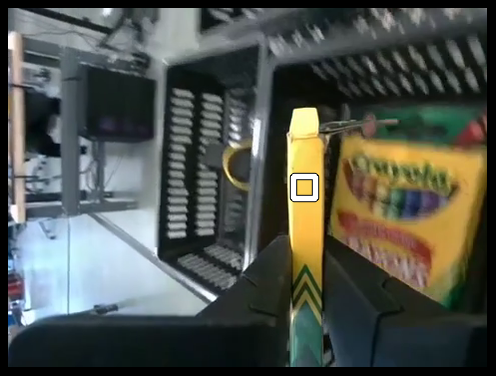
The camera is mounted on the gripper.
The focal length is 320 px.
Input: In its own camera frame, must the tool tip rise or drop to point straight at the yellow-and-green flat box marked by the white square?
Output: up
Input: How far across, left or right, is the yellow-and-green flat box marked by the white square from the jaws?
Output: left by 0.2 cm
